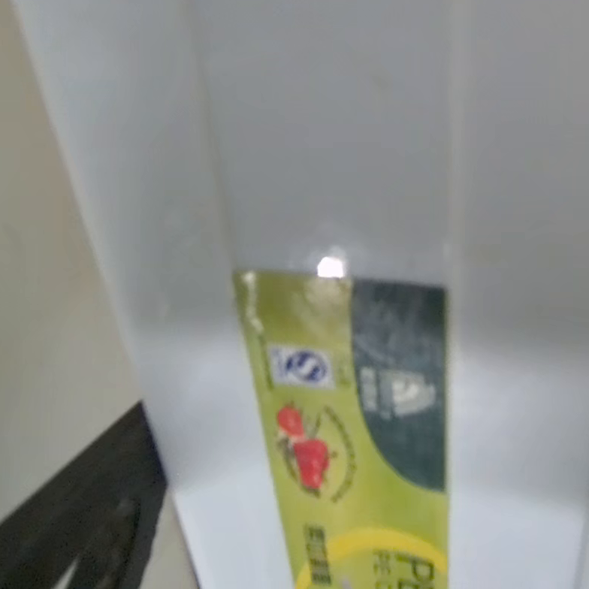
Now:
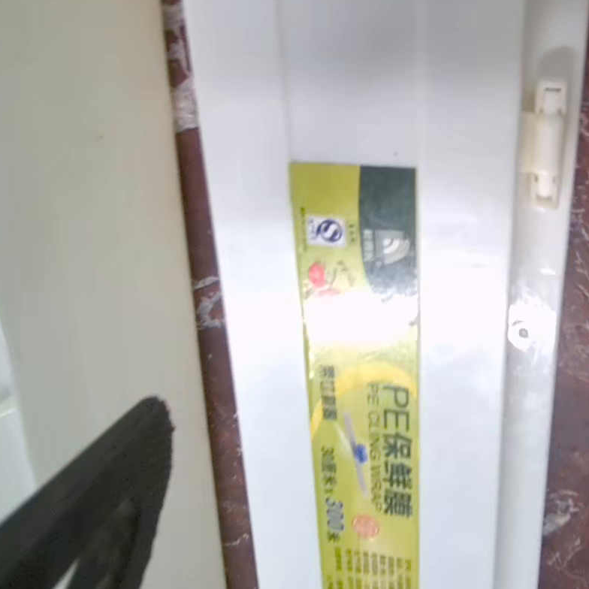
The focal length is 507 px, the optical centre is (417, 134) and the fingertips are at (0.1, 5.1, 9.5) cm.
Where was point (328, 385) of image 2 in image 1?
[317, 547]
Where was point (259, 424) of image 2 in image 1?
[224, 582]
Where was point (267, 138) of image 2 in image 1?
[192, 229]
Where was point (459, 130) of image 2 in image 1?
[532, 220]
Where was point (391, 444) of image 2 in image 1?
out of view
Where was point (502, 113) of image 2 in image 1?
out of view
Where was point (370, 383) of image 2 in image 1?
[376, 551]
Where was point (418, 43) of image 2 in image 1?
[459, 83]
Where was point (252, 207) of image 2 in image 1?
[180, 322]
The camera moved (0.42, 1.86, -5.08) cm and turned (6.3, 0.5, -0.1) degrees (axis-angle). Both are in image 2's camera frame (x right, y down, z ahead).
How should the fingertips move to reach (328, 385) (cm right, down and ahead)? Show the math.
Match in image 1: (317, 547)
Lens distortion: small
Corrected for the turn = (317, 547) rotated by (-6.3, -0.5, 0.1) degrees = (301, 650)
Parallax in y = 650 - 385 = 265 px
Pixels from centre = 650 - 134 = 516 px
Depth = (focal length × move down - pixels from centre × move ahead) / parallax = (507 × 1.86 - 516 × (-5.08)) / 265 = (943.02 - (-2621.28)) / 265 = 3564.3 / 265 = 13.5 cm
Right of the camera ≈ -2.3 cm
Down from the camera ≈ 6.2 cm
Offset = (right, down, depth) - fingertips = (-2.3, 6.2, 13.5) - (0.1, 5.1, 9.5) = (-2.4, 1.1, 4.0) cm
If I closed now, would that point be between the fingertips? no
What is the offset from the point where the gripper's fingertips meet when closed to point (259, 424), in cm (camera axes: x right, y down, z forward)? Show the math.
Match in image 1: (224, 582)
Lens distortion: small
Corrected for the turn = (224, 582) rotated by (-6.3, -0.5, 0.1) degrees = (195, 694)
Parallax in y = 694 - 424 = 270 px
Pixels from centre = 694 - 134 = 560 px
Depth = (focal length × move down - pixels from centre × move ahead) / parallax = (507 × 1.86 - 560 × (-5.08)) / 270 = (943.02 - (-2844.8)) / 270 = 3787.82 / 270 = 14.0 cm
Right of the camera ≈ -4.4 cm
Down from the camera ≈ 7.5 cm
Offset = (right, down, depth) - fingertips = (-4.4, 7.5, 14.0) - (0.1, 5.1, 9.5) = (-4.5, 2.4, 4.5) cm
If I closed now, would that point be between the fingertips? no
